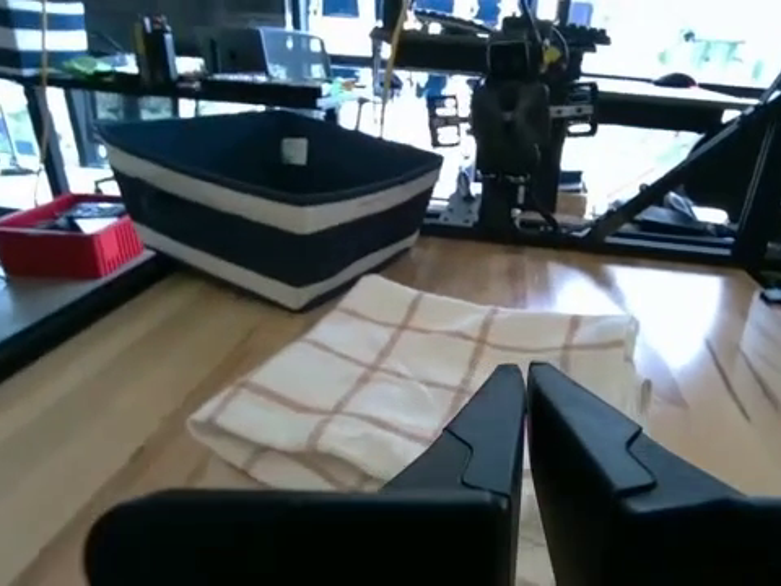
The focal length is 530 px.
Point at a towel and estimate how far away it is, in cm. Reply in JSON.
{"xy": [345, 406], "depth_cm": 32.6}
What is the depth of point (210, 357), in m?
0.450
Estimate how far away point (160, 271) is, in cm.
58.7
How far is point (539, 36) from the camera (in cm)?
59.0
